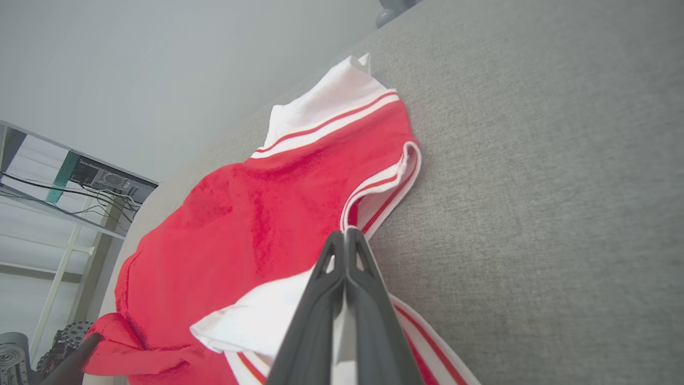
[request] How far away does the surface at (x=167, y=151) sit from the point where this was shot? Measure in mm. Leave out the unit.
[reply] 825
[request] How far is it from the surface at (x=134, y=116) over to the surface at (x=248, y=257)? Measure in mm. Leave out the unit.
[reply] 747
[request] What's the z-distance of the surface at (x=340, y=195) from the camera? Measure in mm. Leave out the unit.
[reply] 176
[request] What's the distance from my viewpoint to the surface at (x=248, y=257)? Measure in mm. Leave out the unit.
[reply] 209
